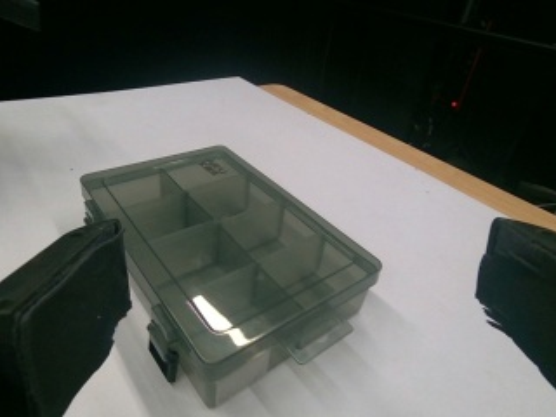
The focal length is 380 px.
sensor-to-box at column 228, row 256 distance: 27.1cm.
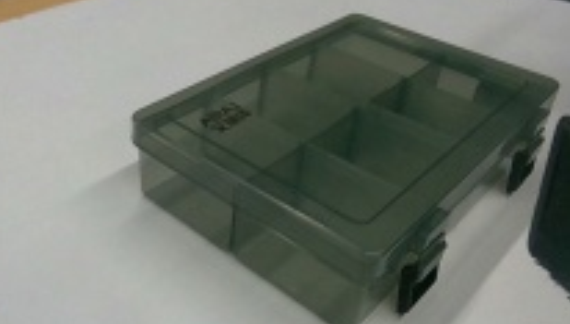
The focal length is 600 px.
sensor-to-point column 430, row 206 distance: 25.7cm.
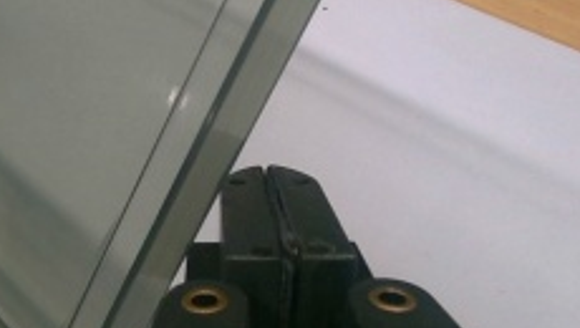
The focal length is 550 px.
sensor-to-point column 485, row 278 distance: 16.9cm.
